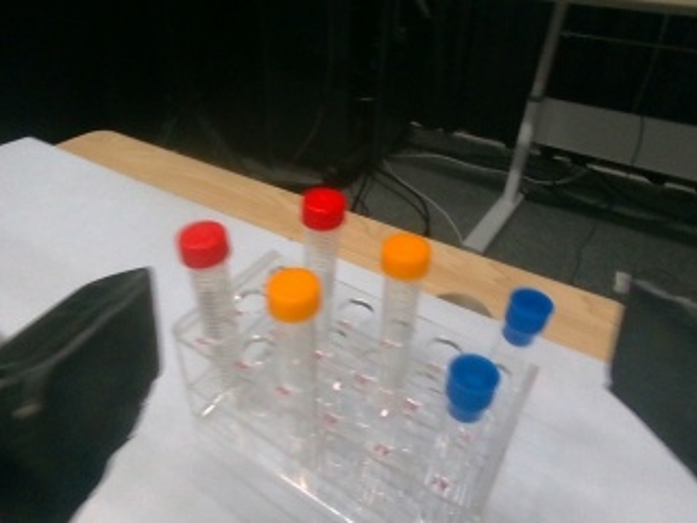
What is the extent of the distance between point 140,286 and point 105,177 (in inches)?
18.84

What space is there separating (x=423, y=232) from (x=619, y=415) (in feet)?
4.28

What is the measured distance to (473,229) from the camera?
158.9cm

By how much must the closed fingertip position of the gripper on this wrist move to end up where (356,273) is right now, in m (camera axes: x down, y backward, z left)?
(0.003, -0.268, 0.000)

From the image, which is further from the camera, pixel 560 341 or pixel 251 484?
pixel 560 341

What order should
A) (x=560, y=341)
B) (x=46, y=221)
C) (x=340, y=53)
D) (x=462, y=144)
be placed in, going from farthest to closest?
1. (x=462, y=144)
2. (x=340, y=53)
3. (x=46, y=221)
4. (x=560, y=341)

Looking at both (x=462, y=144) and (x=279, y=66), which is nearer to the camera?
(x=279, y=66)

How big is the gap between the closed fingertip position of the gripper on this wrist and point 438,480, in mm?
98

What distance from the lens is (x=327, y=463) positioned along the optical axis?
24.6cm

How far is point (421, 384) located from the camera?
0.21 meters

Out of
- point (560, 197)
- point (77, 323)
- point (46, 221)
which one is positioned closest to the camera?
point (77, 323)

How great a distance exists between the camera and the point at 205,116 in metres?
1.58

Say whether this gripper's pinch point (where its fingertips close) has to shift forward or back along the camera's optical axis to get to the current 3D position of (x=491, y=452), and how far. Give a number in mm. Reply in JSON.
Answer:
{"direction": "forward", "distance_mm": 70}

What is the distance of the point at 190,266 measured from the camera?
0.19 m

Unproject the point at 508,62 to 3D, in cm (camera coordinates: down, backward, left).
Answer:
(-79.5, -190.0, -63.6)

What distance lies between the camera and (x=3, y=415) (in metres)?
0.05

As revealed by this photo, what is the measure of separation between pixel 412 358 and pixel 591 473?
125 millimetres

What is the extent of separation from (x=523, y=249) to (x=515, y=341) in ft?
4.60

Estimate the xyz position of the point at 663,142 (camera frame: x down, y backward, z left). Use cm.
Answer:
(-34.9, -140.8, -92.2)

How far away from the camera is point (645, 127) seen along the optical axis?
141.1 cm

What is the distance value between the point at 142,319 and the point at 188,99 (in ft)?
5.38

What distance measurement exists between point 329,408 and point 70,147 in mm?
565

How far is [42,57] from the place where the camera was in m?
1.17

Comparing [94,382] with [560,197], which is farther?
[560,197]

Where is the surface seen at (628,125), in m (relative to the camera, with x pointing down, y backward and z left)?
(-0.409, -1.437, -0.838)

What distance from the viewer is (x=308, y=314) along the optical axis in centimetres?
17.7

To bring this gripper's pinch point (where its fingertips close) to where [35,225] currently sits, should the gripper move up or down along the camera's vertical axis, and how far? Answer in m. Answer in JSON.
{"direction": "up", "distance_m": 0.039}
